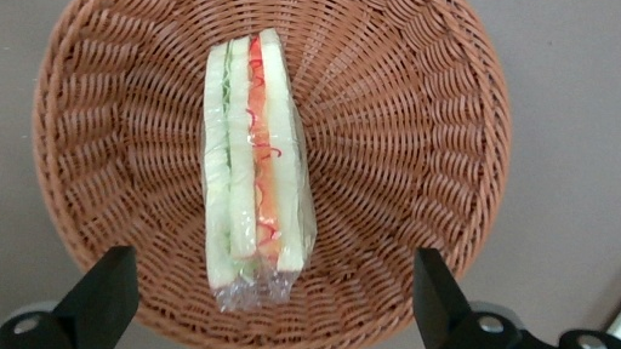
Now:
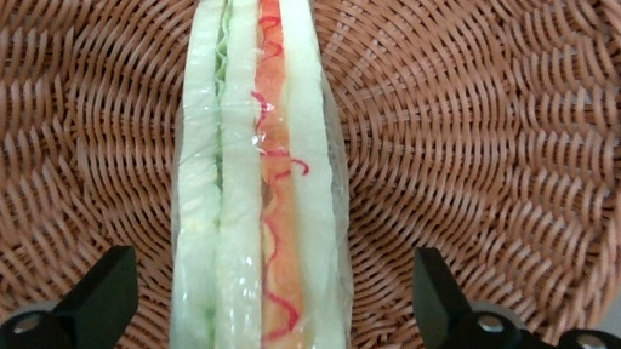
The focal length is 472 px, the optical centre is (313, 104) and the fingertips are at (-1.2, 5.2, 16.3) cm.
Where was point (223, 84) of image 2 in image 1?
[228, 105]
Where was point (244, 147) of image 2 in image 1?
[242, 142]
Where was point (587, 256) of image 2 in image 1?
[471, 205]
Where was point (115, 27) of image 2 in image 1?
[153, 68]
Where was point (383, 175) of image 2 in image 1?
[339, 160]
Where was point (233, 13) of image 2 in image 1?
[232, 59]
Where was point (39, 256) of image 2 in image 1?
[109, 225]
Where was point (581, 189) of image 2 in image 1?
[467, 162]
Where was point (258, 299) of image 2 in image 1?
[253, 223]
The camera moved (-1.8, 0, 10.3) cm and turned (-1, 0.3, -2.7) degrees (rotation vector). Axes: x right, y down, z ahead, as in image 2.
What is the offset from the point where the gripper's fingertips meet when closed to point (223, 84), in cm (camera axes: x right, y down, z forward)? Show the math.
Match in image 1: (228, 105)
Lens distortion: small
With the camera's turn undone = (228, 105) rotated by (1, -0.3, 2.7) degrees = (226, 93)
Disparity in y = 93 - 84 = 9 px, too small to triangulate
Depth by eye ≈ 16.2 cm
Right of the camera = (x - centre x) * depth / focal length = (223 - 313) * 16.2 / 472 = -3.1 cm
Down from the camera = (y - centre y) * depth / focal length = (84 - 104) * 16.2 / 472 = -0.7 cm
From the fingertips = (right, down, depth) - fingertips = (-3.1, -0.7, 16.2) - (-1.2, 5.2, 16.3) = (-1.9, -5.9, -0.1) cm
Would closing now pinch that exact spot? no
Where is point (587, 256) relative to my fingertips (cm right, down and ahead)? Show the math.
Match in image 1: (471, 205)
Lens distortion: small
With the camera's turn undone = (471, 205) rotated by (1, -0.3, 2.7) degrees = (463, 203)
Disparity in x = 463 - 587 = -124 px
Pixels from centre = 463 - 313 = 150 px
Depth = (focal length * move right - pixels from centre * move ahead) / disparity = (472 * (-1.8) - 150 * 10.3) / (-124) = (-849.6 - 1545) / (-124) = -2394.6 / (-124) = 19.3 cm
Right of the camera = (x - centre x) * depth / focal length = (587 - 313) * 19.3 / 472 = 11.2 cm
Down from the camera = (y - centre y) * depth / focal length = (256 - 104) * 19.3 / 472 = 6.2 cm
From the fingertips = (right, down, depth) - fingertips = (11.2, 6.2, 19.3) - (-1.2, 5.2, 16.3) = (12.4, 1.0, 3.0) cm
Would closing now pinch that exact spot? no
